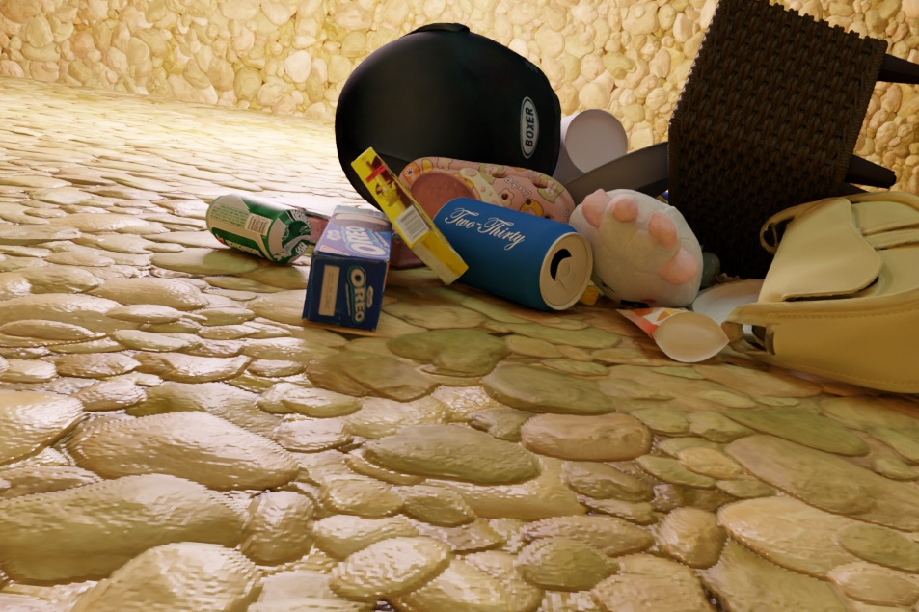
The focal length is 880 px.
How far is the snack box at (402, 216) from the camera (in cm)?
78.2
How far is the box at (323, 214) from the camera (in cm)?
93.8
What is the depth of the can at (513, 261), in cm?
80.1
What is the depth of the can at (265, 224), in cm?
82.2
